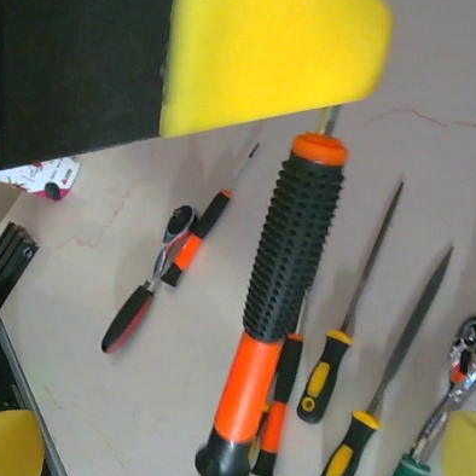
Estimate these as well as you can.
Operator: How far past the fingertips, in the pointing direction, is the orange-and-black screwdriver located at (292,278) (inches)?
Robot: ~0.7 inches
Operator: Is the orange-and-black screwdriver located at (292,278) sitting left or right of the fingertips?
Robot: Right
